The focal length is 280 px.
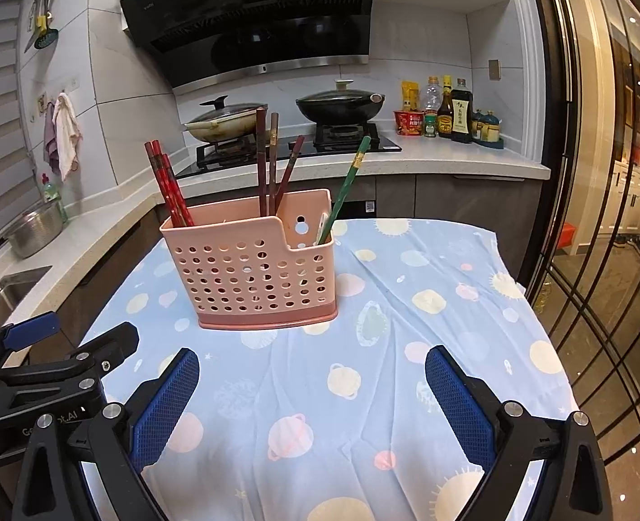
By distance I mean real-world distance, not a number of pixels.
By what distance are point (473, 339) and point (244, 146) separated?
98.6 cm

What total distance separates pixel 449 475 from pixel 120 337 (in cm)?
26.4

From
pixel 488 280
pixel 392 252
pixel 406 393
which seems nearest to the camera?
pixel 406 393

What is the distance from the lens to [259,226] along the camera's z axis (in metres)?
0.262

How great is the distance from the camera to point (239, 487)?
17.4 centimetres

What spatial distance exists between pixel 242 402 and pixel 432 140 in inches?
42.30

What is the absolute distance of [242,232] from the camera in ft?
0.866

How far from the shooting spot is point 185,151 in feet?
3.940

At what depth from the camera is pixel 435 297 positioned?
354 millimetres

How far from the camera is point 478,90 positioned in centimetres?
99.6

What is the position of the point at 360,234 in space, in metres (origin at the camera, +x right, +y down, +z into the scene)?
(0.071, -0.045, 0.489)

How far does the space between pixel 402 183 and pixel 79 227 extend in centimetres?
99.1

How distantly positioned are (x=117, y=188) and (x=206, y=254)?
29.31 inches

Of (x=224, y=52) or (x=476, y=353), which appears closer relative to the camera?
(x=476, y=353)

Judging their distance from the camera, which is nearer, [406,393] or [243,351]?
[406,393]

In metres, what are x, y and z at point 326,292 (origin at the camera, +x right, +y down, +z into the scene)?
(0.008, 0.036, 0.322)

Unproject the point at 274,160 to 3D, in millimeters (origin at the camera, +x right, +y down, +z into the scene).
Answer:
(-49, -110, 290)

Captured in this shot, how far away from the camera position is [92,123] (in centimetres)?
59.8

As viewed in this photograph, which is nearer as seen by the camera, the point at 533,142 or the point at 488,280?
the point at 488,280

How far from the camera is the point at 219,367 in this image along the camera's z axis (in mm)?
287

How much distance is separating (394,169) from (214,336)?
24.63 inches

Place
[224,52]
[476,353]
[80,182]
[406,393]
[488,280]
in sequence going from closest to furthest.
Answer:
[406,393] < [476,353] < [488,280] < [80,182] < [224,52]

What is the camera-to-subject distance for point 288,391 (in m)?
0.259
